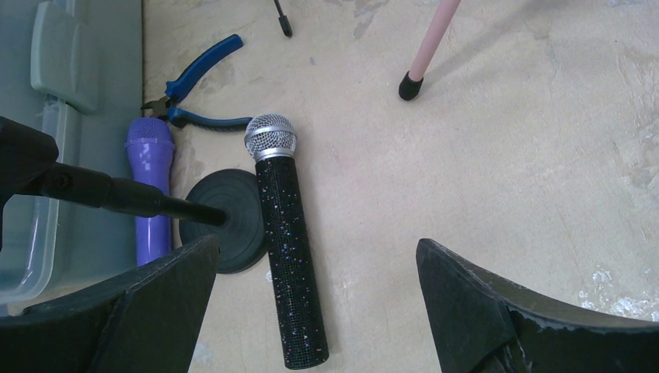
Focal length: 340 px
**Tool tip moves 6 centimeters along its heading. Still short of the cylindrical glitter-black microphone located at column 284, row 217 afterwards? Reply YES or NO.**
YES

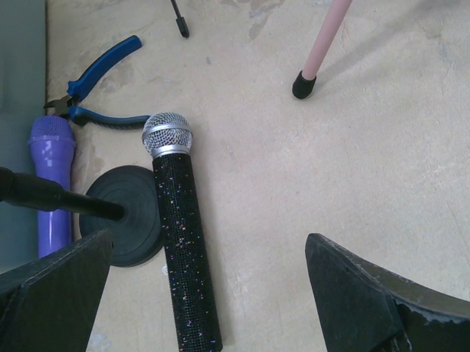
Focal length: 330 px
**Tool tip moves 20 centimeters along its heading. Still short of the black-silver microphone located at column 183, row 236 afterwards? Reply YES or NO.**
NO

